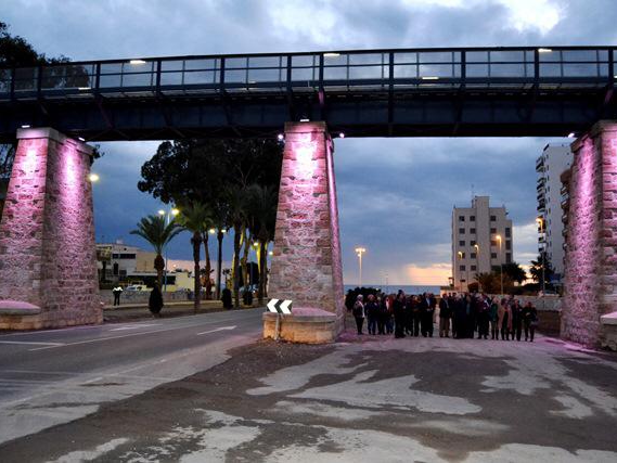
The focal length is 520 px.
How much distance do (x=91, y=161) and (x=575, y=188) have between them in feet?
73.7

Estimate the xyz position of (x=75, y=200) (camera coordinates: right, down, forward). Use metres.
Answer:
(-10.44, -1.41, 23.25)

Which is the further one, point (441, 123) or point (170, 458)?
point (441, 123)

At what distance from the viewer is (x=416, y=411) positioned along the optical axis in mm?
7925

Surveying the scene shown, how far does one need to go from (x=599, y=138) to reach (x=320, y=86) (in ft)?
33.6

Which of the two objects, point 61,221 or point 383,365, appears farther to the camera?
point 61,221

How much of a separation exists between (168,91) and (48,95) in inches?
204

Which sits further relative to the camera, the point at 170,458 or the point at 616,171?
the point at 616,171

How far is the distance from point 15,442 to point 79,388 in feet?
11.0

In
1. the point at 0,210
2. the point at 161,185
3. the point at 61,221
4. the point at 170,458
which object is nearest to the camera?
the point at 170,458

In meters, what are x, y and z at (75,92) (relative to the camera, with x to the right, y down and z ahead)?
(-9.50, -5.66, 21.17)

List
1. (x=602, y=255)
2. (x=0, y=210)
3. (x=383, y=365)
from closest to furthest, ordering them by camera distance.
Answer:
(x=383, y=365), (x=602, y=255), (x=0, y=210)

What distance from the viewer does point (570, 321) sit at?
20.1m

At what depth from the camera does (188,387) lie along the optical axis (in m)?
9.54

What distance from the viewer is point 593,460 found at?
570cm

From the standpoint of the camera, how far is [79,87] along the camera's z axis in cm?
2156

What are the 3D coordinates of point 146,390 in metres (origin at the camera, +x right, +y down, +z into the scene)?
(-2.84, 2.80, 9.11)

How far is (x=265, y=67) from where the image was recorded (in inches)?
801

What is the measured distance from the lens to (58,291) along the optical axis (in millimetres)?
21751

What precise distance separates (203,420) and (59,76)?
19.7m

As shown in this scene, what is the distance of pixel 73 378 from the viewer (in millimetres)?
10061

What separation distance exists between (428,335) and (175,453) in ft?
53.9

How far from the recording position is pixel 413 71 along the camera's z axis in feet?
64.1
